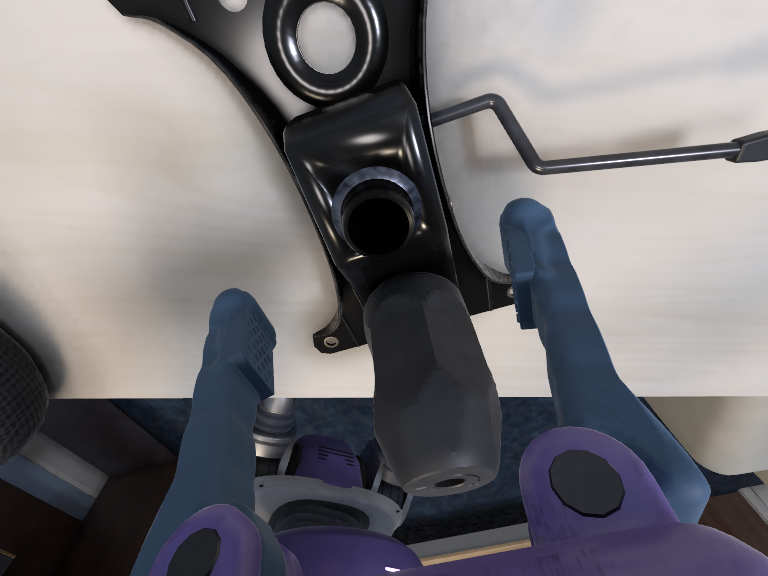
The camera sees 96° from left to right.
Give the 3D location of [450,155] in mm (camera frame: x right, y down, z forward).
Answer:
(41, -82, 215)

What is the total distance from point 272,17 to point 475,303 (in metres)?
0.222

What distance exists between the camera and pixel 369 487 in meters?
0.847

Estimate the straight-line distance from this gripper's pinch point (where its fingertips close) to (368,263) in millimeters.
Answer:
60

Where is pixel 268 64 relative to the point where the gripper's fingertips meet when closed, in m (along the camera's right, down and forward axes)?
(-0.058, -0.113, 0.045)

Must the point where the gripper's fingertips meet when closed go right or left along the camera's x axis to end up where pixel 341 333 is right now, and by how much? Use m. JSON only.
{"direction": "left", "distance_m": 0.033}

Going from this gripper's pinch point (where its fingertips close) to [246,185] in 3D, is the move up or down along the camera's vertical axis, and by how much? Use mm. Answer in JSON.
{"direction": "up", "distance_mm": 60}

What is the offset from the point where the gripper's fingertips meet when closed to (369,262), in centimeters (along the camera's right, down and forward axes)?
(-0.6, -1.0, 5.8)

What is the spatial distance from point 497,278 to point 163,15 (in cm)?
24.2

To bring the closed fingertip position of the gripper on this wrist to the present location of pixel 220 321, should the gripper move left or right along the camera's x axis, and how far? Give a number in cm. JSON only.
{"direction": "left", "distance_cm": 5.6}

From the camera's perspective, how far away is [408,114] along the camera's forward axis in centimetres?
15.1

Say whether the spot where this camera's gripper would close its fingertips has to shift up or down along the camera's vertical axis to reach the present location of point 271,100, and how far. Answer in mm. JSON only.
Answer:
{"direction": "up", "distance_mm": 99}

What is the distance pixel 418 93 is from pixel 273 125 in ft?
0.257

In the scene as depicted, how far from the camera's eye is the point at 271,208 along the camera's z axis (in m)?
0.228

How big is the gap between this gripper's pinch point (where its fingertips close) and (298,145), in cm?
7.3

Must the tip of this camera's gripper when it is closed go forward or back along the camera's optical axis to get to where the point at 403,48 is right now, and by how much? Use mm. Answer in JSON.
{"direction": "forward", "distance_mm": 45}

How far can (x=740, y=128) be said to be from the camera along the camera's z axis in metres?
0.214

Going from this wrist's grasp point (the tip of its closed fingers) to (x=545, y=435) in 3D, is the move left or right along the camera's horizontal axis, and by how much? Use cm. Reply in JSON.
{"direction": "right", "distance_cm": 2.9}

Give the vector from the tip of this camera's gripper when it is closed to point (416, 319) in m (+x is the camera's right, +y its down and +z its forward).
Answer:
(0.020, 0.022, 0.049)

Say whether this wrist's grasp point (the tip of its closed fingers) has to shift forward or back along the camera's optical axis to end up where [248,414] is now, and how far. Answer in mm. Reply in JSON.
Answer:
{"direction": "back", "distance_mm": 34}
